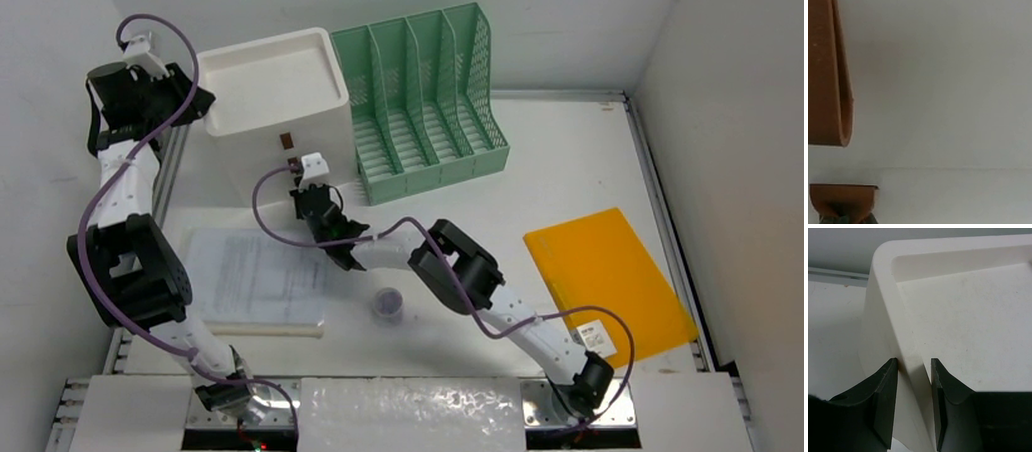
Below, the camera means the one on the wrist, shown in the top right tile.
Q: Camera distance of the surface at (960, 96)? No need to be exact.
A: 10 centimetres.
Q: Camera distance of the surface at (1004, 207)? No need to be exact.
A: 14 centimetres.
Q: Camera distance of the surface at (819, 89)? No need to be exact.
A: 8 centimetres.
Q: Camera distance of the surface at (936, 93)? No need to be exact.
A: 10 centimetres.
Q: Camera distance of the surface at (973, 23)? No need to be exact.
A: 9 centimetres.
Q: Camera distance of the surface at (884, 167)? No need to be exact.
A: 13 centimetres.
